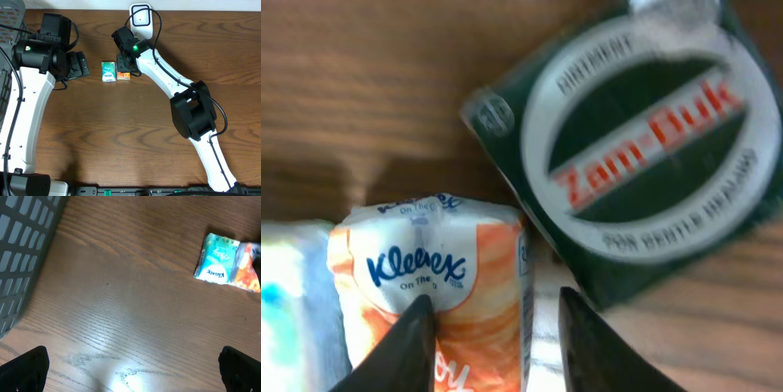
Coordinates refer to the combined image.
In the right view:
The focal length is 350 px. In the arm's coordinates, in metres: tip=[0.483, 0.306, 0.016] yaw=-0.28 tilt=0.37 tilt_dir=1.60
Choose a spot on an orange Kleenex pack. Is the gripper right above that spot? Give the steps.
Orange Kleenex pack: at (433, 289)
Going straight down, the gripper lands at: (487, 324)
Gap right in the image ≈ -0.013 m
Gap up in the image ≈ 0.010 m
Image right, in the arm's axes = (cos(yaw), sin(yaw)) = (cos(-0.28), sin(-0.28)) = (0.961, -0.276)
Image up, in the arm's axes = (-sin(yaw), cos(yaw)) = (0.276, 0.961)
Move = gap right × image right + gap up × image up = -0.013 × (0.961, -0.276) + 0.010 × (0.276, 0.961) = (-0.010, 0.013) m
Goal = tip + move = (0.483, 0.306) + (-0.010, 0.013) = (0.473, 0.319) m
Length of the move = √((-0.010)² + 0.013²) = 0.016 m
Lined up (within 0.02 m)? 0.016 < 0.02, so yes
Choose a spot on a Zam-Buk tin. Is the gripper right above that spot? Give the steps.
Zam-Buk tin: at (655, 152)
Going straight down, the gripper lands at: (487, 324)
Gap right in the image ≈ 0.039 m
Gap up in the image ≈ 0.045 m
Image right, in the arm's axes = (cos(yaw), sin(yaw)) = (cos(-0.28), sin(-0.28)) = (0.961, -0.276)
Image up, in the arm's axes = (-sin(yaw), cos(yaw)) = (0.276, 0.961)
Move = gap right × image right + gap up × image up = 0.039 × (0.961, -0.276) + 0.045 × (0.276, 0.961) = (0.050, 0.032) m
Goal = tip + move = (0.483, 0.306) + (0.050, 0.032) = (0.533, 0.338) m
Length of the move = √(0.050² + 0.032²) = 0.059 m
Lined up (within 0.02 m)? 0.059 ≥ 0.02, so no
